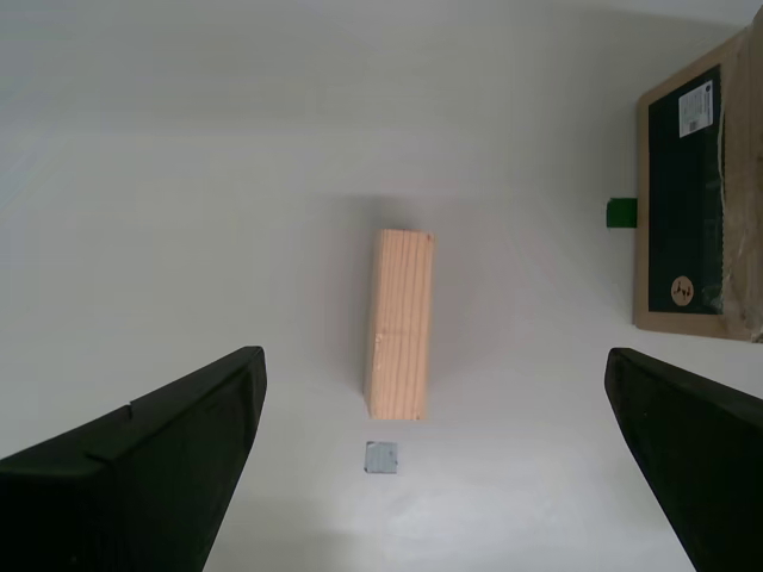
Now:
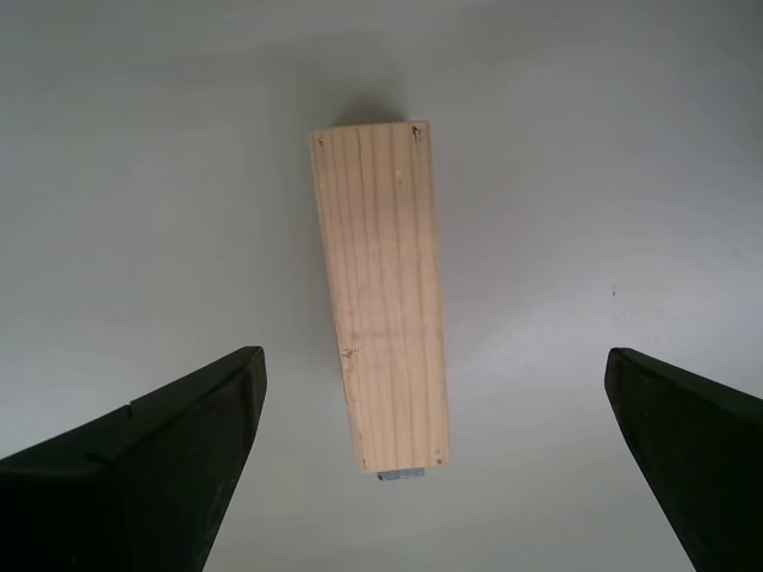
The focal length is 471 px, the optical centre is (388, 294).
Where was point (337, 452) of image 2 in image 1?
[341, 445]
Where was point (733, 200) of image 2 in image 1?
[586, 314]
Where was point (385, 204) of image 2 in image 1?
[410, 268]
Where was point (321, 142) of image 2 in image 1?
[386, 235]
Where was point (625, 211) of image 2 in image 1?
[528, 310]
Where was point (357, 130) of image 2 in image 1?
[403, 232]
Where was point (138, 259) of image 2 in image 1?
[253, 291]
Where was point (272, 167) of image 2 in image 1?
[342, 254]
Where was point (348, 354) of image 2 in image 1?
[379, 342]
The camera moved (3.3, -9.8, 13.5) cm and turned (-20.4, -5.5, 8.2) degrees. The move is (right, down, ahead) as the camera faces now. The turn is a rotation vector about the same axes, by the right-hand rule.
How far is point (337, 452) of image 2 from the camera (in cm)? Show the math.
Match in image 1: (341, 445)
Lens distortion: small
Corrected for the turn = (341, 445) rotated by (20.4, 5.5, -8.2) degrees = (397, 274)
Shift in y = 274 - 452 = -178 px
Pixels from centre = 274 - 294 = -20 px
Depth = (focal length · move down - pixels from centre · move ahead) / shift = (471 · (-9.8) - (-20) · 13.5) / (-178) = (-4615.8 - (-270)) / (-178) = -4345.8 / (-178) = 24.4 cm
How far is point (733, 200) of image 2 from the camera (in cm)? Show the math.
Match in image 1: (586, 314)
Lens distortion: small
Corrected for the turn = (586, 314) rotated by (20.4, 5.5, -8.2) degrees = (645, 102)
Shift in y = 102 - 200 = -98 px
Pixels from centre = 102 - 294 = -192 px
Depth = (focal length · move down - pixels from centre · move ahead) / shift = (471 · (-9.8) - (-192) · 13.5) / (-98) = (-4615.8 - (-2592)) / (-98) = -2023.8 / (-98) = 20.7 cm
